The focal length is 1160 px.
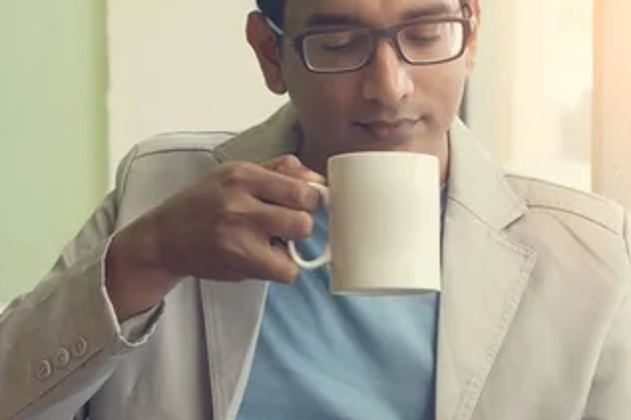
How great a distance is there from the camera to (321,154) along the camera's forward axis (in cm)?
113

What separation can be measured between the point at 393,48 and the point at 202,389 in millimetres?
373

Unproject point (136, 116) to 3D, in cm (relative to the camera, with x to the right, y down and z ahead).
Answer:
(-24, -13, 158)

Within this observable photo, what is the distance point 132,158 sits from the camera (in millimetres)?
1209

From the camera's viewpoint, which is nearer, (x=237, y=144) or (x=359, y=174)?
(x=359, y=174)

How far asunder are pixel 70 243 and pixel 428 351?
0.36m

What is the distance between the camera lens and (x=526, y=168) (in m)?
1.62

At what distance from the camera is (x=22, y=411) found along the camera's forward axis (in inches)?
38.8

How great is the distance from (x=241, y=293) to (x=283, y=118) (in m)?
0.21

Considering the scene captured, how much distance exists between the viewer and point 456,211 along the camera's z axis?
3.76ft

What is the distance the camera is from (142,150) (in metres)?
1.22

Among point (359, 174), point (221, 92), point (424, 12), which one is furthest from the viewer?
point (221, 92)

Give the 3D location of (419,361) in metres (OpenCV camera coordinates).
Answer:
(0.10, 0.14, 1.10)

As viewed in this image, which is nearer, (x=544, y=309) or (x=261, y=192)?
(x=261, y=192)

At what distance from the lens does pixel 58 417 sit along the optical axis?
1032mm

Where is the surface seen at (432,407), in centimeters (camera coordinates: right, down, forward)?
(11, 18, 109)

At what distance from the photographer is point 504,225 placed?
1146mm

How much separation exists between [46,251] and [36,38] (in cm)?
27

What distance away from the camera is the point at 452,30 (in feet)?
3.48

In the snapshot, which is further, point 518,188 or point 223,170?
point 518,188

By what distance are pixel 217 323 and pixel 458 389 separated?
237mm

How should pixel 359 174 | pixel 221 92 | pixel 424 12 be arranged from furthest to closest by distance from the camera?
pixel 221 92 > pixel 424 12 > pixel 359 174

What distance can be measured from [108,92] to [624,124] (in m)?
0.69
